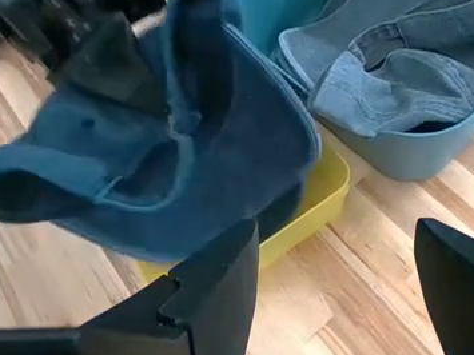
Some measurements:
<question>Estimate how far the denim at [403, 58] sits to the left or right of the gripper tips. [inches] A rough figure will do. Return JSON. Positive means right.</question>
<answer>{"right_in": 3}</answer>
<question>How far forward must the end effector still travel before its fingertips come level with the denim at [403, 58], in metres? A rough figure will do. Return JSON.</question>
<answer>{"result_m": 0.31}</answer>
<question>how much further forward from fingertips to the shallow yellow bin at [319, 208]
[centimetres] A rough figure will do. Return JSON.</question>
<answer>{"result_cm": 22}</answer>
